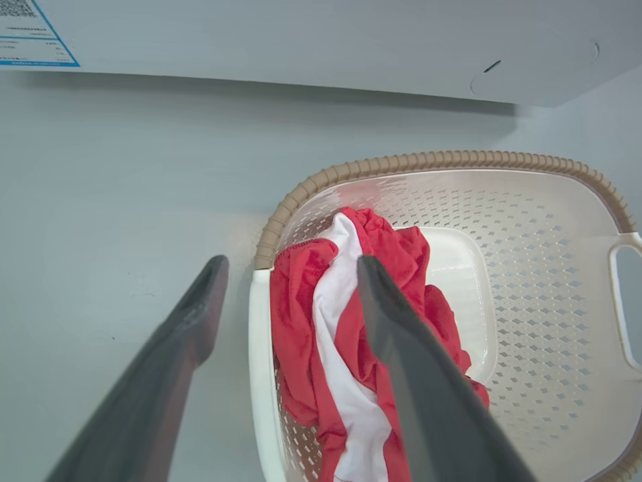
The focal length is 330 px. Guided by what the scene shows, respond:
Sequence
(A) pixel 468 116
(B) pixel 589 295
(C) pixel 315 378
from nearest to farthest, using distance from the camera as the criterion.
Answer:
(C) pixel 315 378
(B) pixel 589 295
(A) pixel 468 116

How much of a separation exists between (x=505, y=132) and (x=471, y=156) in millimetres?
238

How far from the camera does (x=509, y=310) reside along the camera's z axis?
1.123 feet

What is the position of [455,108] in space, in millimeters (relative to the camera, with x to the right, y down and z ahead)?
(159, -157, 399)

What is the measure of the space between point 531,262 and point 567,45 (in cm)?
18.5

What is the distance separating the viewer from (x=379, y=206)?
275mm

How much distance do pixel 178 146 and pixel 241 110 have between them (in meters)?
0.074

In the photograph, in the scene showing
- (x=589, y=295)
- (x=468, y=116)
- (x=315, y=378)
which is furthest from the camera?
(x=468, y=116)

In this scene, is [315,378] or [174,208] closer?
[315,378]

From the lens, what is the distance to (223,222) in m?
0.306

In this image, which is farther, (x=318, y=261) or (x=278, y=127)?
(x=278, y=127)

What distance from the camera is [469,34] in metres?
0.247

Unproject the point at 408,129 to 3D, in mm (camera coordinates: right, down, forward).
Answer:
(99, -126, 379)

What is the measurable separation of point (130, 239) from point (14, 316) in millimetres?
110

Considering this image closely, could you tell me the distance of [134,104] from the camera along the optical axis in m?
0.296

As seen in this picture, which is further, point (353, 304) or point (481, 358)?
point (481, 358)

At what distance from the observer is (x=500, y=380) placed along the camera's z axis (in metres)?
0.329

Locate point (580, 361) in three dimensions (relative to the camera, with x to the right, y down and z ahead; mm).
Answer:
(217, 101, 290)

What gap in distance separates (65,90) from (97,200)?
0.368ft

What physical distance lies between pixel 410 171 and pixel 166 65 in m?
0.204

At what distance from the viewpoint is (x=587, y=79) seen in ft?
1.078

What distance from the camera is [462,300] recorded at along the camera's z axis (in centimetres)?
35.7

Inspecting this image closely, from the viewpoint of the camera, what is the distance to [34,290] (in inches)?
9.84
